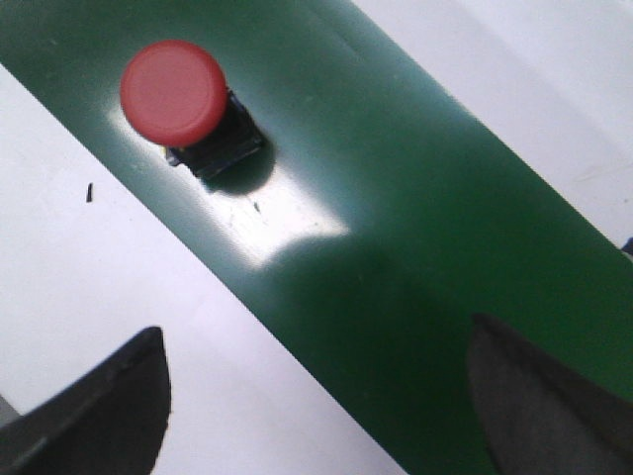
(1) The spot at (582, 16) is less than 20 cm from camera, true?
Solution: No.
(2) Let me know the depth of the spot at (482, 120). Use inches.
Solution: 12.4 in.
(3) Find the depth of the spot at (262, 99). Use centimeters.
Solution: 24.6 cm.
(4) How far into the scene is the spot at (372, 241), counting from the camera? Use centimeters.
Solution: 24.2 cm.
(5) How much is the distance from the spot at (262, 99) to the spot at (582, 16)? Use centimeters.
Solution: 22.5 cm.
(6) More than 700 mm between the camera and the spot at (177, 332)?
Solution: No.
